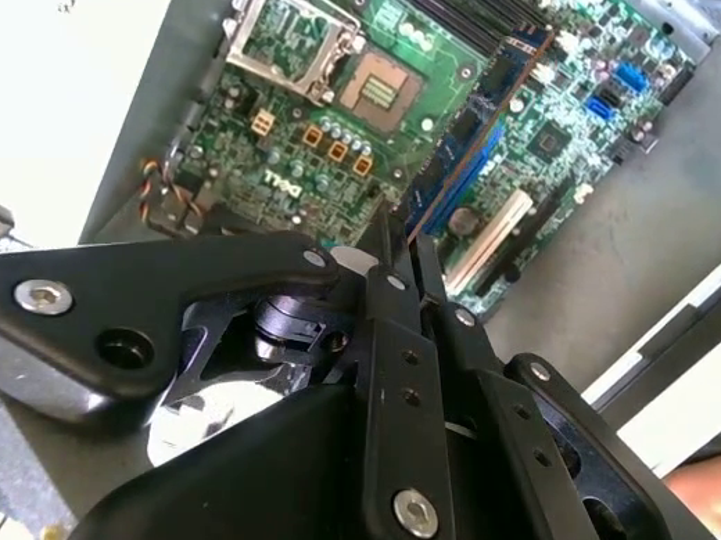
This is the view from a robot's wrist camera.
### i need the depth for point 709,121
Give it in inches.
11.9in

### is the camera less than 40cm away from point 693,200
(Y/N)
Y

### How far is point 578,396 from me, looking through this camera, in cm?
11.2cm

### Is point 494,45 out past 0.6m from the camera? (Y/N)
N

